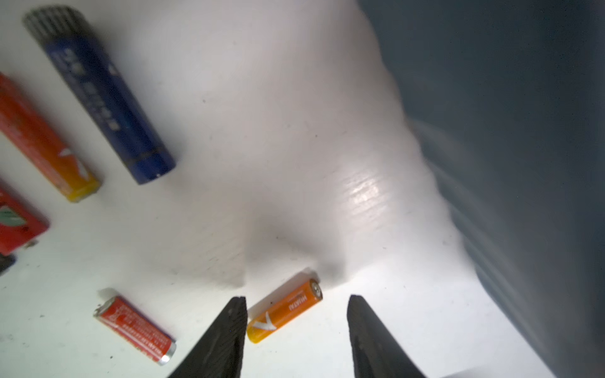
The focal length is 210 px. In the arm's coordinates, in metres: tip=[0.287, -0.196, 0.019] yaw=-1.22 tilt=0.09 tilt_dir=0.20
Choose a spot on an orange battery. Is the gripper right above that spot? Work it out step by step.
Orange battery: pixel (284, 311)
Where the gripper would land: (300, 294)
Offset right in the picture: about -0.007 m
Offset up in the picture: about -0.008 m
Picture right, in the arm's axes = (cos(yaw), sin(yaw)) = (cos(-1.22), sin(-1.22)) = (0.344, -0.939)
Picture up, in the arm's axes = (-sin(yaw), cos(yaw)) = (0.939, 0.344)
Move = offset right * picture right + offset up * picture up = -0.007 * (0.344, -0.939) + (-0.008) * (0.939, 0.344) = (-0.010, 0.004) m
Target = tip + move = (0.287, -0.196) + (-0.010, 0.004) = (0.277, -0.192) m
Distance to move = sqrt((-0.010)^2 + 0.004^2) = 0.011 m
Lined up (within 0.02 m)? 0.011 < 0.02, so yes
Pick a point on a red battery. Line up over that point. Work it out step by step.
Red battery: pixel (135, 328)
Where the gripper would land: (300, 294)
Offset right in the picture: about -0.081 m
Offset up in the picture: about -0.017 m
Picture right, in the arm's axes = (cos(yaw), sin(yaw)) = (cos(-1.22), sin(-1.22)) = (0.344, -0.939)
Picture up, in the arm's axes = (-sin(yaw), cos(yaw)) = (0.939, 0.344)
Move = offset right * picture right + offset up * picture up = -0.081 * (0.344, -0.939) + (-0.017) * (0.939, 0.344) = (-0.044, 0.070) m
Target = tip + move = (0.287, -0.196) + (-0.044, 0.070) = (0.243, -0.126) m
Distance to move = sqrt((-0.044)^2 + 0.070^2) = 0.083 m
Lined up before the move (within 0.02 m)? 0.083 >= 0.02, so no
